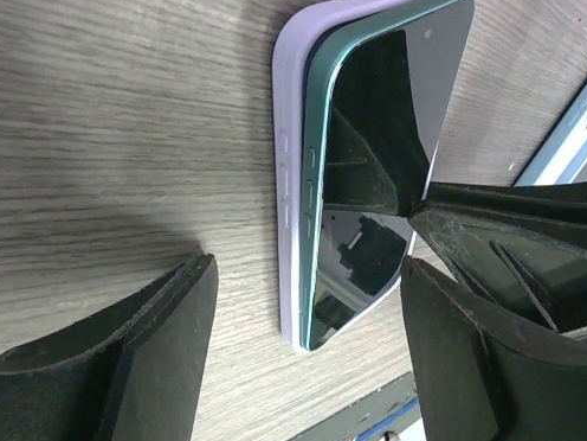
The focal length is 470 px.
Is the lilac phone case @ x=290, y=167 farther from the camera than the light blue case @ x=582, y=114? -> No.
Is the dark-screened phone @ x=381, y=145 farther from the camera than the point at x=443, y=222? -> No.
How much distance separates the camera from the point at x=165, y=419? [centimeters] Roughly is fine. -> Looking through the camera, the point at x=165, y=419 is about 10 cm away.
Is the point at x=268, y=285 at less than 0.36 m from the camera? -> Yes.
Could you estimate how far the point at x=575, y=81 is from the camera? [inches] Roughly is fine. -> The point at x=575, y=81 sits 12 in from the camera.
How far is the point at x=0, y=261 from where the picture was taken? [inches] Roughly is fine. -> The range from the camera to the point at x=0, y=261 is 4 in.
